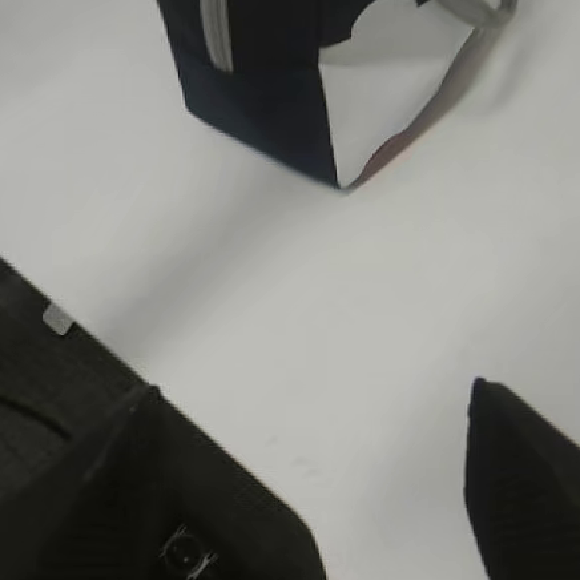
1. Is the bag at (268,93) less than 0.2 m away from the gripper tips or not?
nope
